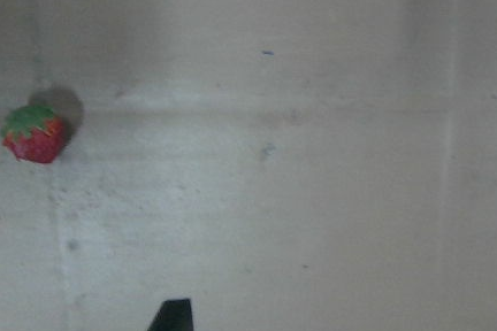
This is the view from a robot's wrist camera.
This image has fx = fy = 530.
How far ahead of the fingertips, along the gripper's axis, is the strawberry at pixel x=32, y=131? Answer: around 147 mm
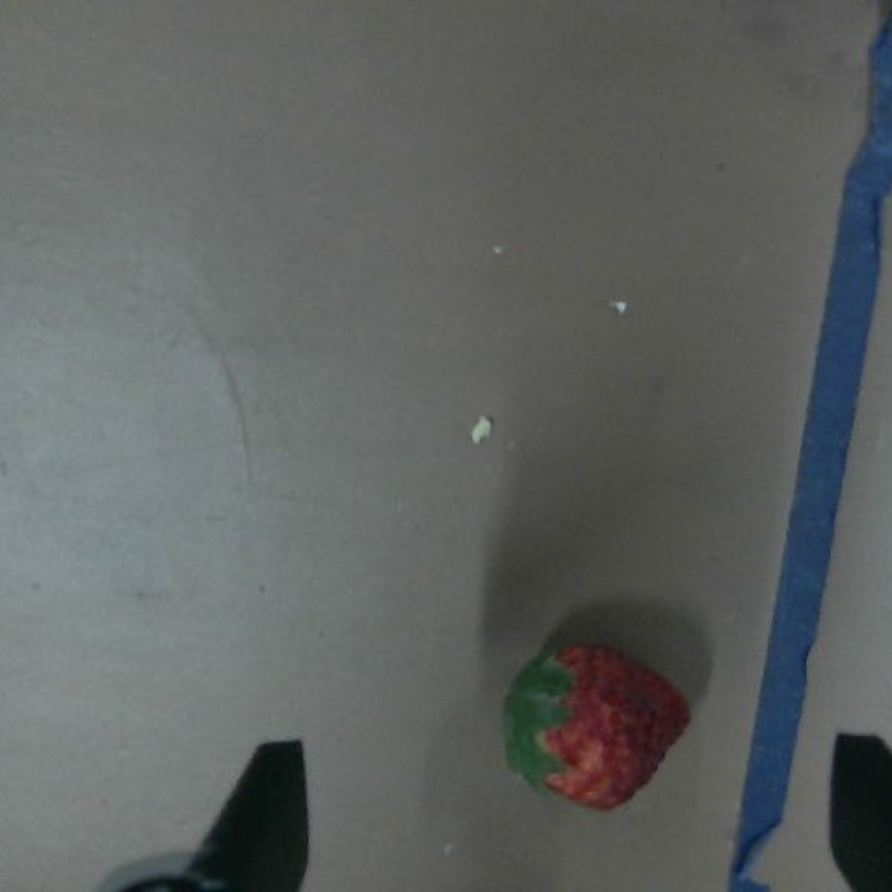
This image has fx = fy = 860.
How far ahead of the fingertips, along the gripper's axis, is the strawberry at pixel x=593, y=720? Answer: around 6 mm
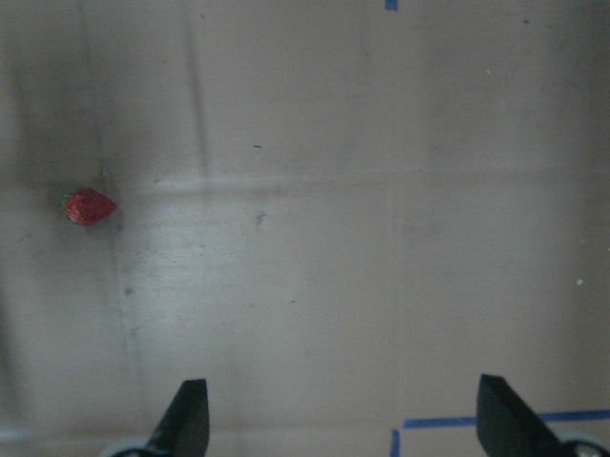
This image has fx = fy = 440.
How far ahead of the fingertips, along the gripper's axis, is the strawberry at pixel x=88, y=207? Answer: around 211 mm
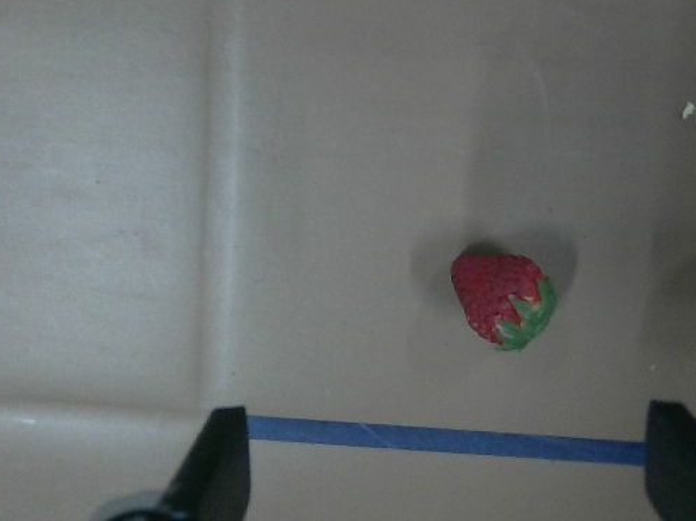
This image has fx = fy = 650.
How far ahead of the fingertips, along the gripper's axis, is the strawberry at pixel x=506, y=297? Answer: around 56 mm
